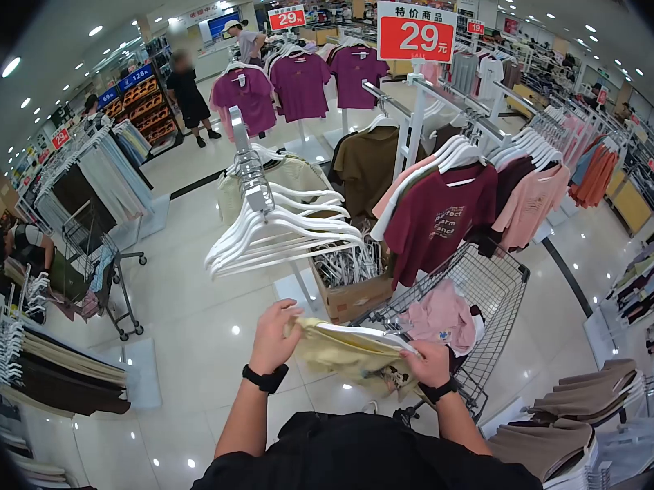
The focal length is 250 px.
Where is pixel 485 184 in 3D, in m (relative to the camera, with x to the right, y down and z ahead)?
(0.534, -0.210, 0.714)

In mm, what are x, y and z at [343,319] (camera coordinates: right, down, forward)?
(103, 469, 1544)

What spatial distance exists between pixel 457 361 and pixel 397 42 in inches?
53.94

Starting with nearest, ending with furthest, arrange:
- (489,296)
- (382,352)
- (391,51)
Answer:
(382,352) < (391,51) < (489,296)

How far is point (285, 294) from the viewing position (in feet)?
5.596

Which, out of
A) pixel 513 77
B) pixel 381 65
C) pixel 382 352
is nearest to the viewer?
pixel 382 352

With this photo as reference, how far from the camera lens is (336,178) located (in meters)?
1.193

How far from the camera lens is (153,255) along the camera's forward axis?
86.74 inches

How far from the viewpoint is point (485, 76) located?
202.3 centimetres

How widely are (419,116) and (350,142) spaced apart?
346 millimetres

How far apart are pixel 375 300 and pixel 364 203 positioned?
57.9 centimetres

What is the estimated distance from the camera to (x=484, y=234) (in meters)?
1.034

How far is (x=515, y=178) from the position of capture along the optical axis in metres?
0.683

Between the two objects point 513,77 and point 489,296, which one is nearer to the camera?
point 489,296

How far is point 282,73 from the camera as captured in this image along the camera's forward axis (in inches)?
64.73

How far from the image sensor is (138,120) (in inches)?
112.92

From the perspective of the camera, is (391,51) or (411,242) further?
(411,242)

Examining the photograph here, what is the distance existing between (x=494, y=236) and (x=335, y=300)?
861mm

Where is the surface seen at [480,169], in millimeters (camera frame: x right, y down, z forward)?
(479, -243, 656)

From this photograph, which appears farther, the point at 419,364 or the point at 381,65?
the point at 381,65

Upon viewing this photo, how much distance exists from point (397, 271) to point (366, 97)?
1.824 metres

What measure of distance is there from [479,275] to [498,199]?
63.5 cm

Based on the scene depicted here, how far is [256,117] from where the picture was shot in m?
1.724
